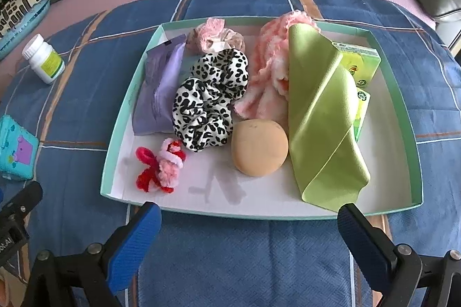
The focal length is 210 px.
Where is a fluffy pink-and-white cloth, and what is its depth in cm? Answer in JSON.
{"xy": [271, 67], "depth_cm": 18.5}
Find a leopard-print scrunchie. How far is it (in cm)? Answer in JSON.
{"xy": [209, 98], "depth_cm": 17.9}
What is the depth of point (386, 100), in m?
0.200
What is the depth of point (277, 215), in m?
0.168
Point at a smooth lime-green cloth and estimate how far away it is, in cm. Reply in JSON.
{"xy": [323, 119], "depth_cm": 16.4}
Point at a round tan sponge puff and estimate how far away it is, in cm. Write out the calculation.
Location: (258, 148)
Endpoints: (231, 148), (288, 148)
Apparent span = 288 - 231 = 57 px
Real span ≈ 4.7 cm
Depth = focal length * real span / apparent span = 210 * 4.7 / 57 = 17.3 cm
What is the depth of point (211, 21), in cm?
19.9
